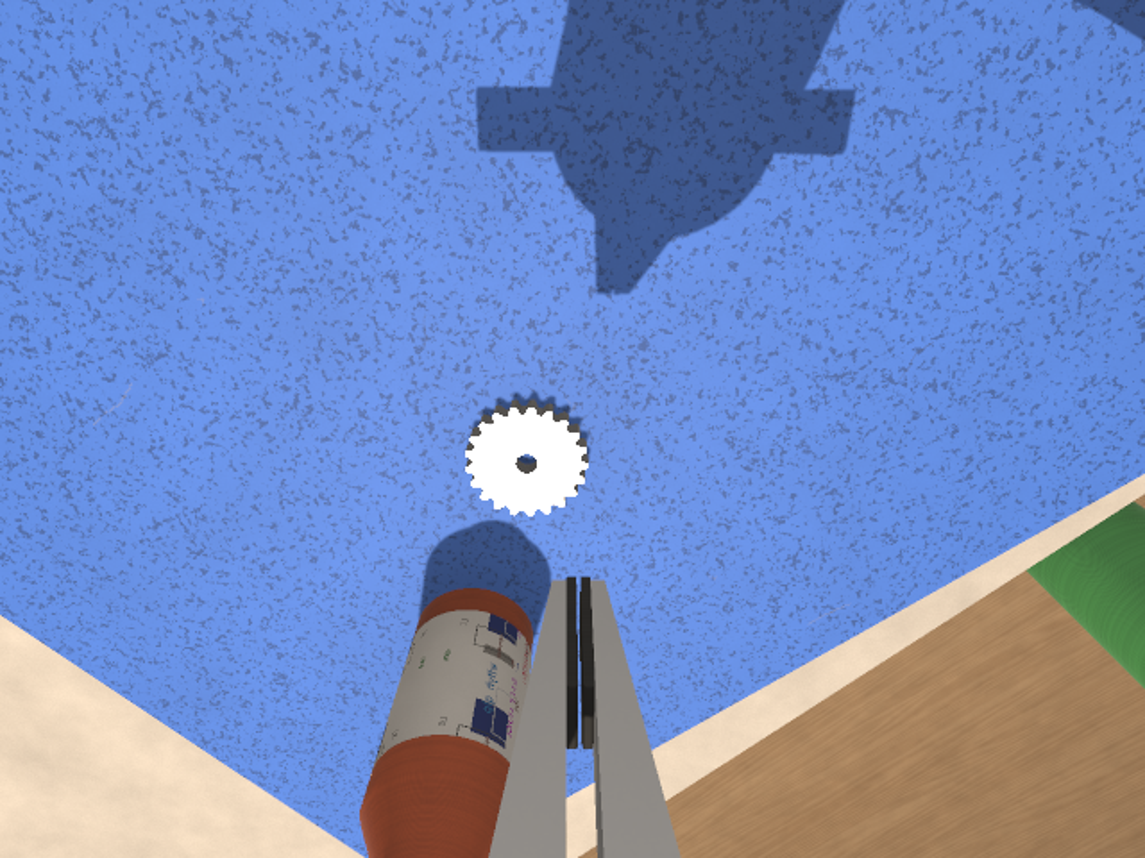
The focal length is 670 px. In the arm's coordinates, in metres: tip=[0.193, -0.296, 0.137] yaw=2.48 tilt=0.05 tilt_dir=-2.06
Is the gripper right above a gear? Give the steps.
Gear: pixel (537, 440)
Going straight down, the gripper lands at: (575, 398)
Offset right in the image: about -0.015 m
Offset up in the image: about -0.014 m
Image right, in the arm's axes = (cos(yaw), sin(yaw)) = (cos(2.48), sin(2.48)) = (-0.789, 0.614)
Image up, in the arm's axes = (-sin(yaw), cos(yaw)) = (-0.614, -0.789)
Move = offset right * image right + offset up * image up = -0.015 * (-0.789, 0.614) + (-0.014) * (-0.614, -0.789) = (0.020, 0.002) m
Goal = tip + move = (0.193, -0.296) + (0.020, 0.002) = (0.213, -0.294) m
Distance to move = sqrt(0.020^2 + 0.002^2) = 0.02010 m
Lined up (within 0.02 m)? 0.02010 >= 0.02, so no
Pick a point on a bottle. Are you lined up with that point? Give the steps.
Bottle: pixel (449, 730)
Going straight down, the gripper lands at: (575, 398)
Offset right in the image: about -0.043 m
Offset up in the image: about -0.093 m
Image right, in the arm's axes = (cos(yaw), sin(yaw)) = (cos(2.48), sin(2.48)) = (-0.789, 0.614)
Image up, in the arm's axes = (-sin(yaw), cos(yaw)) = (-0.614, -0.789)
Move = offset right * image right + offset up * image up = -0.043 * (-0.789, 0.614) + (-0.093) * (-0.614, -0.789) = (0.091, 0.047) m
Goal = tip + move = (0.193, -0.296) + (0.091, 0.047) = (0.284, -0.249) m
Distance to move = sqrt(0.091^2 + 0.047^2) = 0.102 m
Lined up (within 0.02 m)? 0.102 >= 0.02, so no
